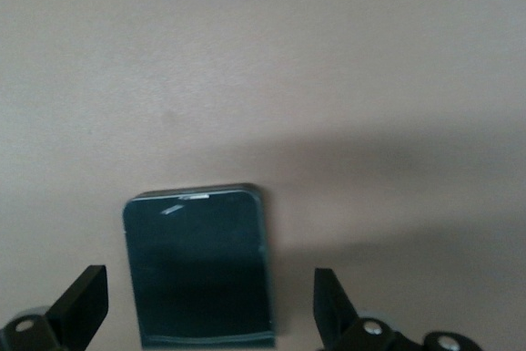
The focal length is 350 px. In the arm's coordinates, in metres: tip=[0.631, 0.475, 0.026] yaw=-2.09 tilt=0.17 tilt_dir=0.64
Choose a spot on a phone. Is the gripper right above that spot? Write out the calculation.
Phone: at (199, 268)
Going straight down, the gripper lands at: (220, 263)
Offset right in the image ≈ -0.011 m
Offset up in the image ≈ -0.003 m
Image right, in the arm's axes = (cos(yaw), sin(yaw)) = (cos(-2.09), sin(-2.09)) = (-0.496, -0.868)
Image up, in the arm's axes = (-sin(yaw), cos(yaw)) = (0.868, -0.496)
Move = offset right · image right + offset up · image up = -0.011 · (-0.496, -0.868) + (-0.003) · (0.868, -0.496) = (0.003, 0.011) m
New position = tip + move = (0.631, 0.475) + (0.003, 0.011) = (0.634, 0.486) m
Length of the move = √(0.003² + 0.011²) = 0.011 m
Lined up (within 0.02 m)? 0.011 < 0.02, so yes
